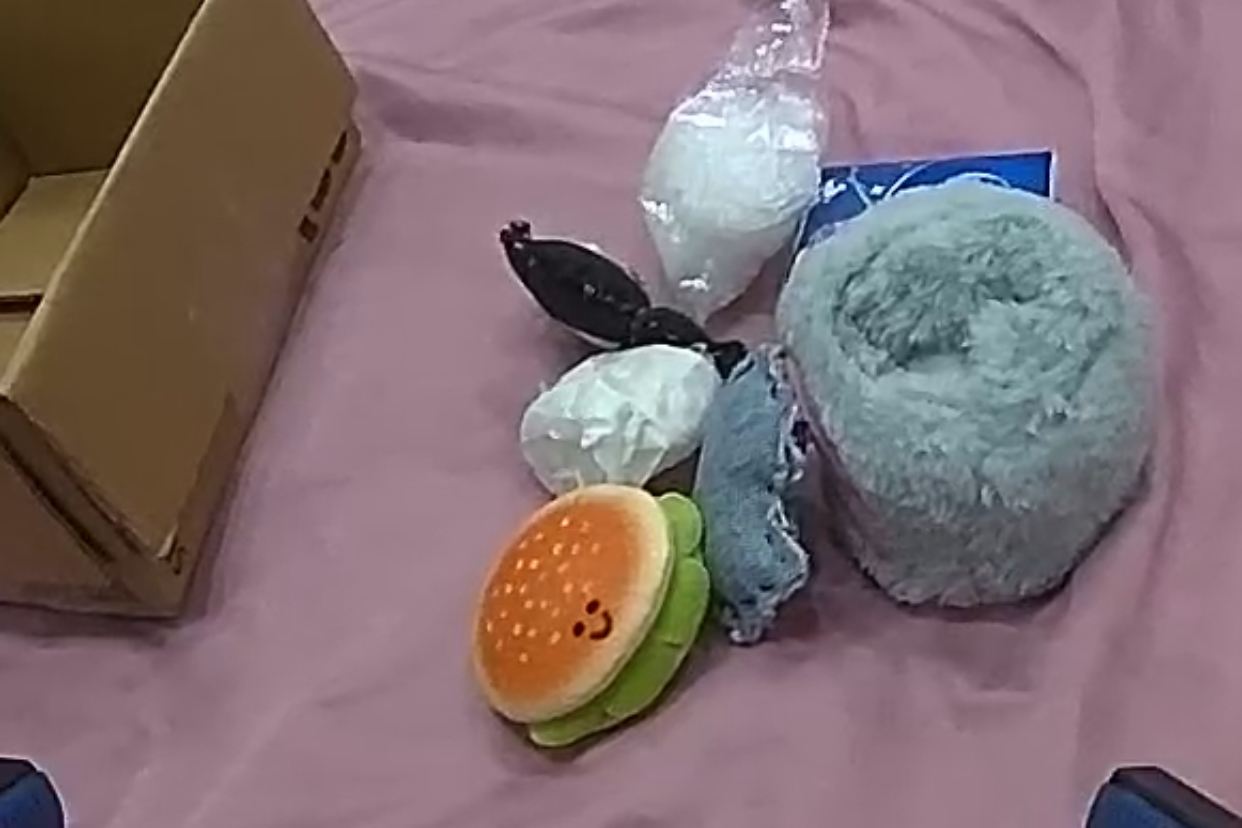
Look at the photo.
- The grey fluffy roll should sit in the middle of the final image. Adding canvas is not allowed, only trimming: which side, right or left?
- Left
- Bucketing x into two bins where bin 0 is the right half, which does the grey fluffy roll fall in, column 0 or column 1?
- Column 0
